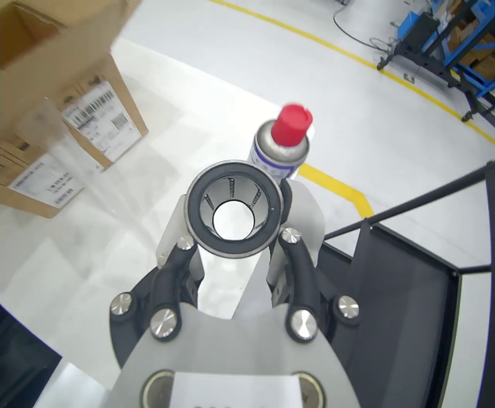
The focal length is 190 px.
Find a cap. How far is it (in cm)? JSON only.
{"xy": [289, 129], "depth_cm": 16.7}
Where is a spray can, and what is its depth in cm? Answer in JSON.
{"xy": [280, 143], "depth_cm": 18.3}
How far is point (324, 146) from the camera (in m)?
1.20
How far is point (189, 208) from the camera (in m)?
0.09
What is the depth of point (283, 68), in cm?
145.8
